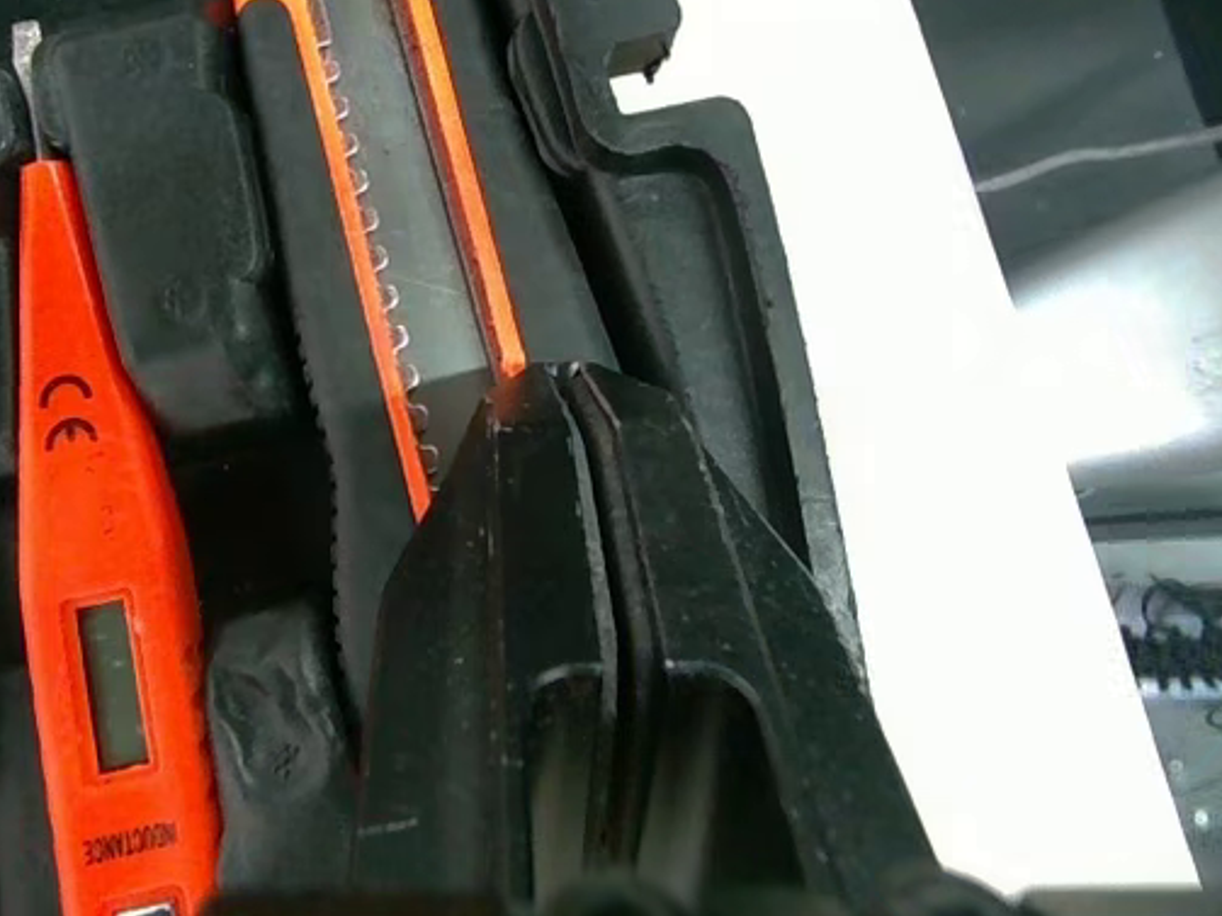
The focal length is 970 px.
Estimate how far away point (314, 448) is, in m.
0.110
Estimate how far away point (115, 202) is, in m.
0.103
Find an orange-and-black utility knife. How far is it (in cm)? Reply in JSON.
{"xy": [428, 263], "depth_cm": 10.6}
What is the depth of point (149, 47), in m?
0.105
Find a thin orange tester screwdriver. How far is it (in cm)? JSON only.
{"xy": [110, 608], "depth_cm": 9.7}
